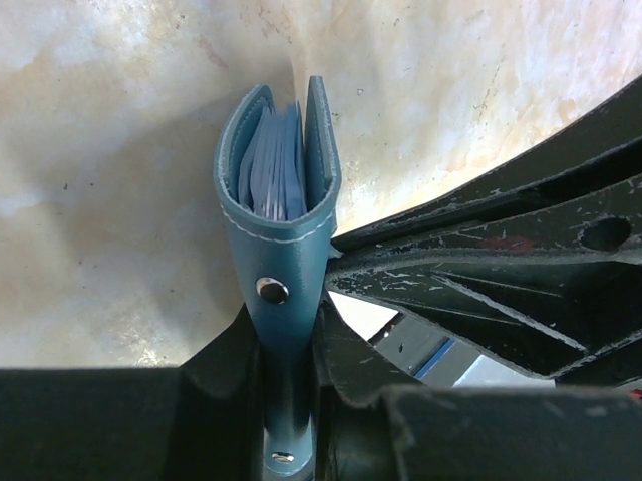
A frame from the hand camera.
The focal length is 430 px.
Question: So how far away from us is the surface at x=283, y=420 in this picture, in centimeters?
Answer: Roughly 11.8 cm from the viewpoint.

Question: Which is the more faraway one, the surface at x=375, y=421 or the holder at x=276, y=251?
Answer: The holder at x=276, y=251, I'd say.

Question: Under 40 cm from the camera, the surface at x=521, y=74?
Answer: Yes

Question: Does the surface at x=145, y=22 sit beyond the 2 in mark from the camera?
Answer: Yes

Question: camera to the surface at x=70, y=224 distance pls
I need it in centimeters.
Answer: Depth: 11.0 cm.

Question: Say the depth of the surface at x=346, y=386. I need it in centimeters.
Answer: The surface at x=346, y=386 sits about 7.1 cm away.

